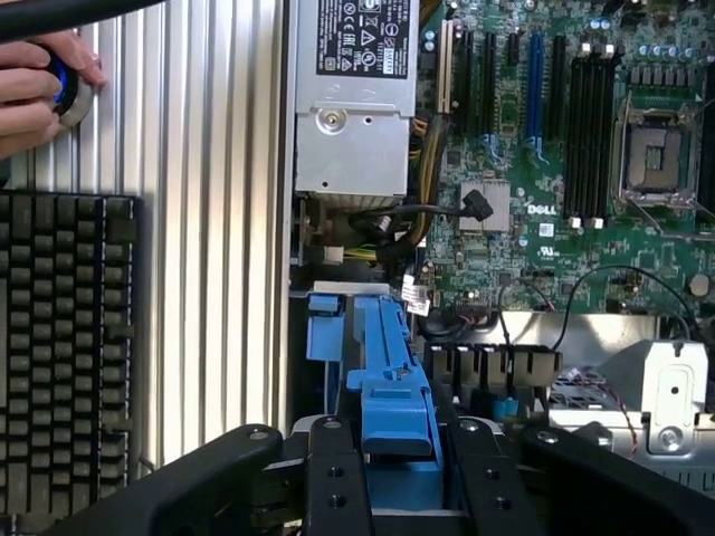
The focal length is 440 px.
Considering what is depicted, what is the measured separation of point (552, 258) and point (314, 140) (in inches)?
10.45

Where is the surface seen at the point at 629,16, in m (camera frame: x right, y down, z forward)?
(0.242, -0.228, 0.385)

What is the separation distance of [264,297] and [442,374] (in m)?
0.185

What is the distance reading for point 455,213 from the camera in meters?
0.315

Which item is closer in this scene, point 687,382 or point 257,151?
point 687,382

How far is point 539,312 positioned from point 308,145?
0.904 feet

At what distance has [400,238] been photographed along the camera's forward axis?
33.2cm

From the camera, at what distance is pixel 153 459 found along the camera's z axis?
0.427 m

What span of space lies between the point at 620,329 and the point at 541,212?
14.2 cm

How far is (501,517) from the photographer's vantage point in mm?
74

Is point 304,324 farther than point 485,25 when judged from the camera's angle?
No

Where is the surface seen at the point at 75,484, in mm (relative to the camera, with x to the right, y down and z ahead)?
(-252, 190, 389)

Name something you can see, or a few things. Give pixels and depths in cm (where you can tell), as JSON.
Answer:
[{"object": "power supply", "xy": [352, 106], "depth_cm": 24.3}, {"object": "round knob", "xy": [67, 99], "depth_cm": 39.1}, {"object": "keyboard", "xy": [67, 347], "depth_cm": 38.3}, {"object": "disk", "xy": [393, 370]}]

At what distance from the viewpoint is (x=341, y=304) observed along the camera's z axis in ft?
0.882

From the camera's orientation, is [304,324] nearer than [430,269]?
Yes

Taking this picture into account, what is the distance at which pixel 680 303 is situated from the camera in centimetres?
38.6

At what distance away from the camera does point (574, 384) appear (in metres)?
0.390

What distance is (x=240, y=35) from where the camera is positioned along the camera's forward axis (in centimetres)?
40.7
